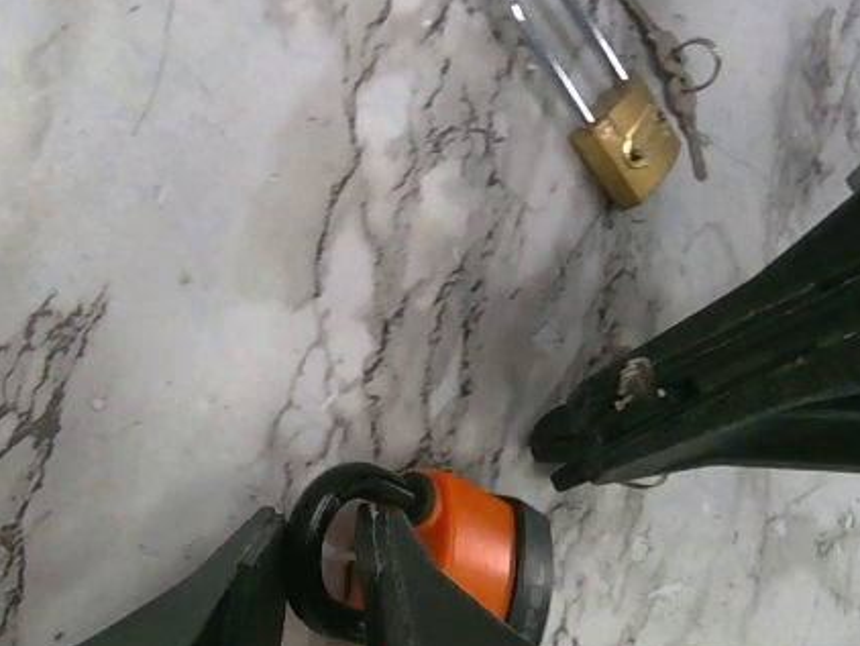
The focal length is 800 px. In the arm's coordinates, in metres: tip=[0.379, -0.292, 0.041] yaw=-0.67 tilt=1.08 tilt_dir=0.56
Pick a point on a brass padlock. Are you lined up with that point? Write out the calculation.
Brass padlock: at (624, 135)
Spot straight below the gripper: (323, 523)
Error right in the picture ≈ 0.096 m
Error up in the picture ≈ 0.103 m
Picture right, in the arm's axes = (cos(yaw), sin(yaw)) = (cos(-0.67), sin(-0.67)) = (0.784, -0.621)
Picture up, in the arm's axes = (-sin(yaw), cos(yaw)) = (0.621, 0.784)
Move = error right × picture right + error up × picture up = 0.096 × (0.784, -0.621) + 0.103 × (0.621, 0.784) = (0.139, 0.021) m
Target = tip + move = (0.379, -0.292) + (0.139, 0.021) = (0.518, -0.271) m
Length of the move = √(0.139² + 0.021²) = 0.141 m
Lined up (within 0.02 m)? 0.141 ≥ 0.02, so no
